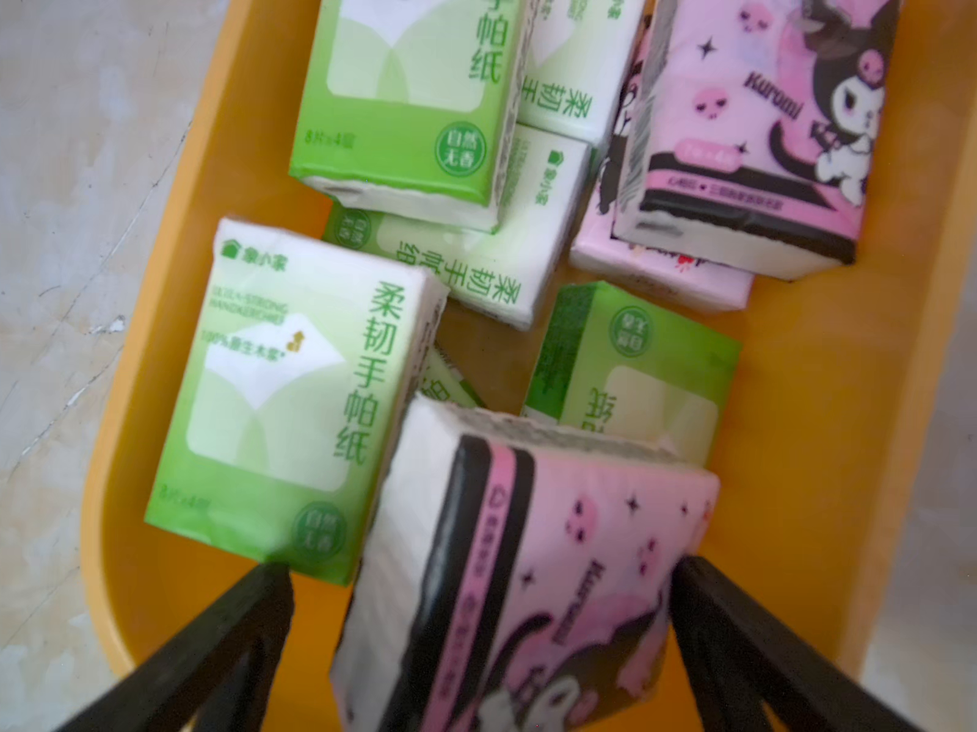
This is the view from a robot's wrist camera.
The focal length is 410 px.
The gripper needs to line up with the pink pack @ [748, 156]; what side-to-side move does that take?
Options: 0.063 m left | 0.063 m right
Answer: 0.063 m right
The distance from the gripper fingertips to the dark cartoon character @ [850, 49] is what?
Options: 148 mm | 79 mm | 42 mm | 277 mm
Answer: 148 mm
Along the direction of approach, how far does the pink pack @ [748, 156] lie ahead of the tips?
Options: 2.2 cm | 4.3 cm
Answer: 4.3 cm
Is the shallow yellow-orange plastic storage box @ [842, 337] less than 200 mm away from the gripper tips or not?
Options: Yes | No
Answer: Yes
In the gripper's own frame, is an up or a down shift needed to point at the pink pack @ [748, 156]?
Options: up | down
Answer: up
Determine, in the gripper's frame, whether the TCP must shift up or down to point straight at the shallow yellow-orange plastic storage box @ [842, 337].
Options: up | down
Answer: up
